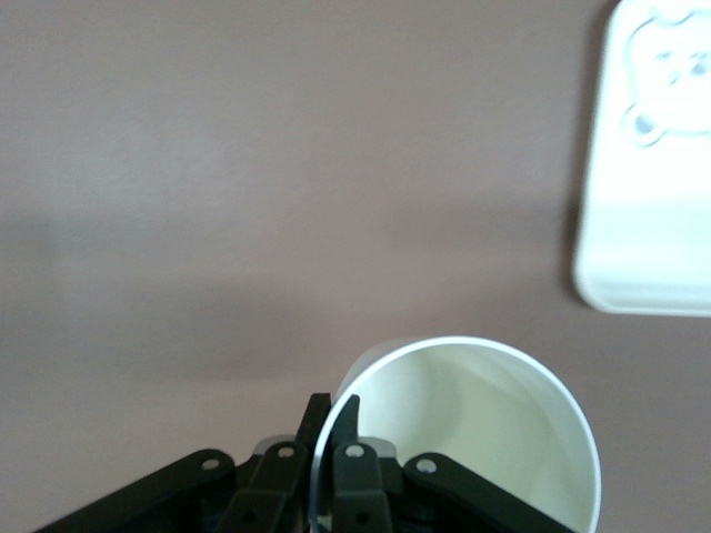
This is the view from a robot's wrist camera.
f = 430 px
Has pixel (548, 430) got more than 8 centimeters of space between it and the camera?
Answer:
Yes
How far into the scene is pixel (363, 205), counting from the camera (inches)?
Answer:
Roughly 12.2 inches
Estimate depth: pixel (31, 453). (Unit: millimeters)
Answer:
Roughly 347 millimeters
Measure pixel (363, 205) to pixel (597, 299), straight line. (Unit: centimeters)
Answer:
Roughly 18.2 centimeters
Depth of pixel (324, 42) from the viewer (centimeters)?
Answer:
Roughly 29.1 centimeters
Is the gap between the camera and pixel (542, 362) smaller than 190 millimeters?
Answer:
No
